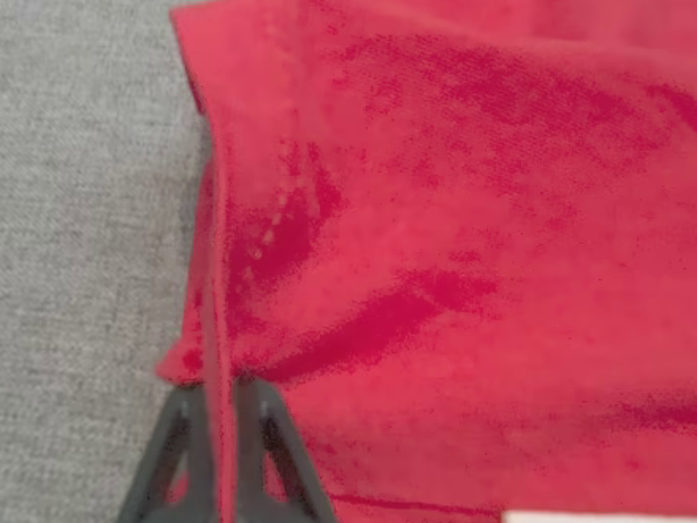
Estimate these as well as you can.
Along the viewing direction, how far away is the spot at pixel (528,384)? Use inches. 4.6 in
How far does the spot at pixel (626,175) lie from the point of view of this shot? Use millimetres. 143 mm
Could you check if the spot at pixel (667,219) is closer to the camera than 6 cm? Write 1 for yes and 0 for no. 0
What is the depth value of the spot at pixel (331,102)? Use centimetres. 13.0 cm
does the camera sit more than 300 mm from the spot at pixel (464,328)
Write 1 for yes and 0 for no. 0
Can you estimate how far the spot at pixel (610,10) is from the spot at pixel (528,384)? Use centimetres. 11.3 cm
